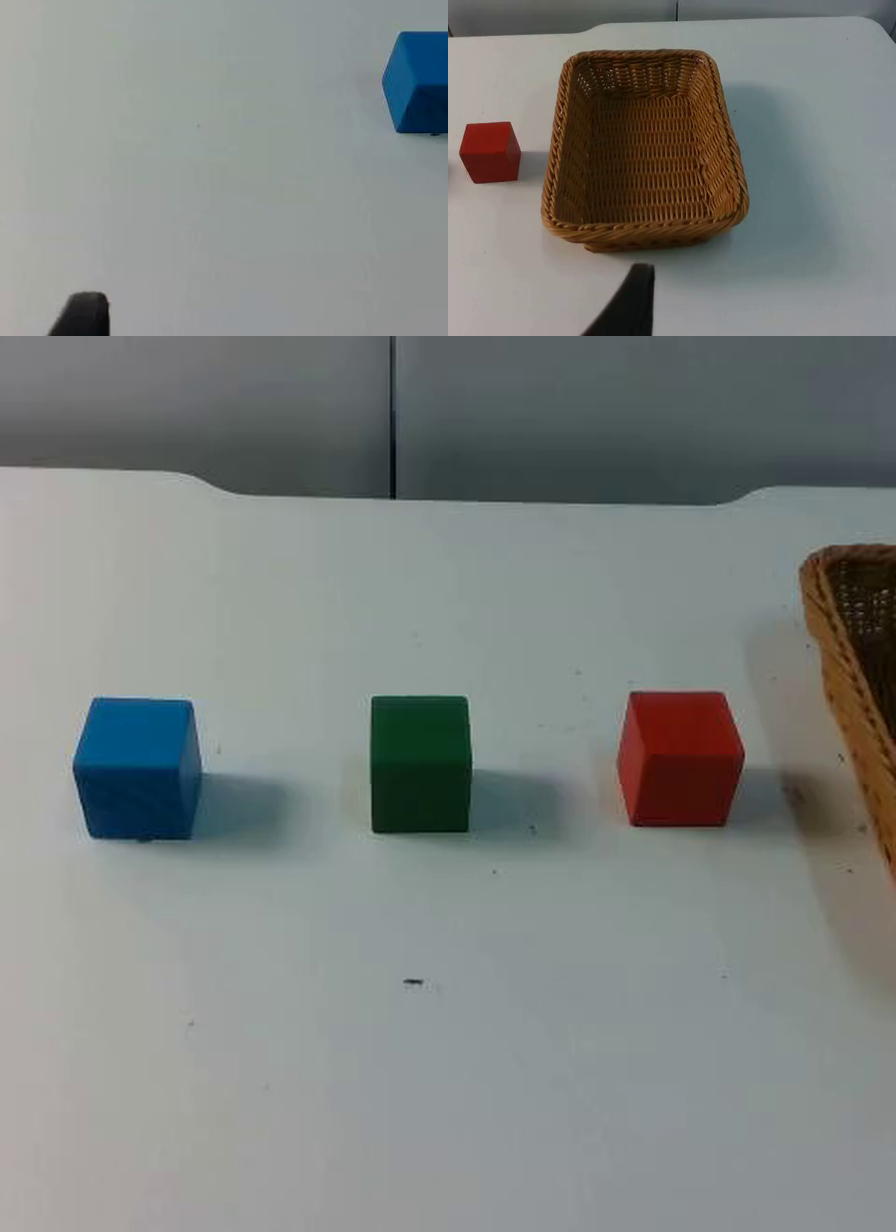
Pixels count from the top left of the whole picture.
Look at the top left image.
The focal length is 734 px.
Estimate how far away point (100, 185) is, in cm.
49.1
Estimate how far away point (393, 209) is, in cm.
47.5
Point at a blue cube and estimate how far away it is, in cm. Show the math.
Pixel: (437, 81)
Opposite edges: (437, 31), (437, 135)
Apparent size = 135 - 31 = 104 px
True size ≈ 7.1 cm
Depth = focal length × true size / apparent size = 734 × 7.1 / 104 = 50.1 cm
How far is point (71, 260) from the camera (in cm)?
45.4
